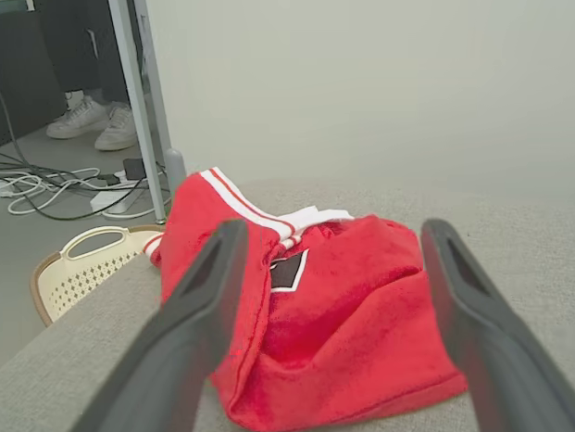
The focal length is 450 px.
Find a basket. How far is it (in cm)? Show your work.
Pixel: (67, 275)
Opposite edges: (34, 301), (133, 227)
Apparent size = √((133 − 34)² + (301 − 227)²) = 124 px
Real size ≈ 19.7 cm
Distance = focal length × real size ÷ apparent size = 450 × 19.7 ÷ 124 = 71.5 cm
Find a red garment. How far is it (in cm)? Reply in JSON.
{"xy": [338, 359], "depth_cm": 22.7}
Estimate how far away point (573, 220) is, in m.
0.41
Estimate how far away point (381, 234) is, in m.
0.28
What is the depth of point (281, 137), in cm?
85.4
